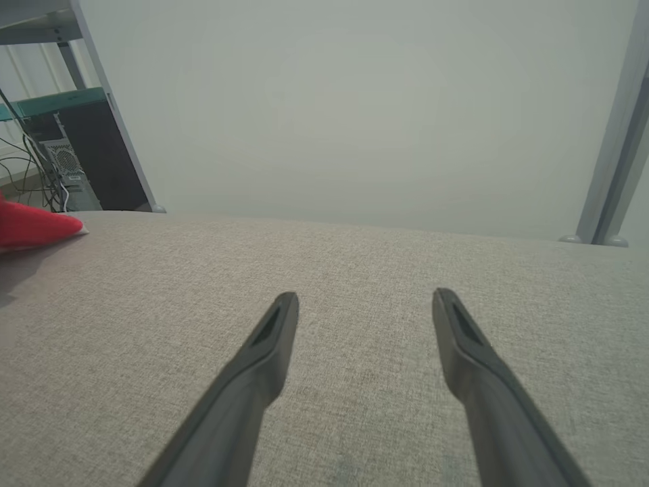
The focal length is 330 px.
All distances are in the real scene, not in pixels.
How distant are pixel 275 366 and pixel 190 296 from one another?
208mm

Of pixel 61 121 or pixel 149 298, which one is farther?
pixel 61 121

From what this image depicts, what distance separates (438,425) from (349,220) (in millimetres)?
554

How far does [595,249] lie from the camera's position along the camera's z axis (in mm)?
277

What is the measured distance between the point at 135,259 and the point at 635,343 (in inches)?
15.88

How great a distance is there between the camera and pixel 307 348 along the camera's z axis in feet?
0.651

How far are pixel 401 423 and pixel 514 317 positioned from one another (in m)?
0.110

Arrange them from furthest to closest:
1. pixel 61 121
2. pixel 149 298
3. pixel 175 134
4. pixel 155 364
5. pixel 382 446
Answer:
1. pixel 61 121
2. pixel 175 134
3. pixel 149 298
4. pixel 155 364
5. pixel 382 446

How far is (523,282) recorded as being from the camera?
0.238 metres

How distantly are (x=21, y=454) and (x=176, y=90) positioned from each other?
677 millimetres

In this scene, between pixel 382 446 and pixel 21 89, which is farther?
pixel 21 89

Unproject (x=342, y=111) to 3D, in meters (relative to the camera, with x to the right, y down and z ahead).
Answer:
(0.032, -0.226, 0.589)

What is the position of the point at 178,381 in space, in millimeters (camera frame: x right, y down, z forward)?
(-82, 78, 190)

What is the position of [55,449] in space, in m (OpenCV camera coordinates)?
(-0.132, 0.101, 0.164)

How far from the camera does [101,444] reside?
162 mm

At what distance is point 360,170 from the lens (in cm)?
62.5

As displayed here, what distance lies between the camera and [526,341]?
183 millimetres

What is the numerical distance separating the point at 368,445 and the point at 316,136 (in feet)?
1.851

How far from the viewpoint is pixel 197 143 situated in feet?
2.421

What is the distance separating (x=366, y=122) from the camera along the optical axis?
0.582 meters

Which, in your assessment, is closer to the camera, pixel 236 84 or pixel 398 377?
pixel 398 377

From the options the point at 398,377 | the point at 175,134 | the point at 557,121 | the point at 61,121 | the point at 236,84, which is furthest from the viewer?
the point at 61,121

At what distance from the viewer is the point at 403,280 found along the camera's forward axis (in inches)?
9.95
